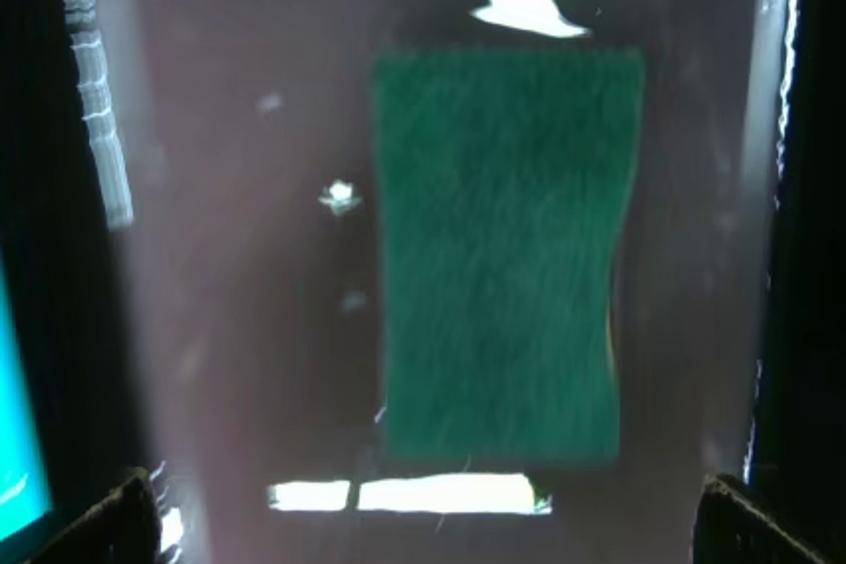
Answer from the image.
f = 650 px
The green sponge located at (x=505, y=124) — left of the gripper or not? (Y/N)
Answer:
N.
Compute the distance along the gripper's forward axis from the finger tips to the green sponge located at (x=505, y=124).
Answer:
About 0.056 m.
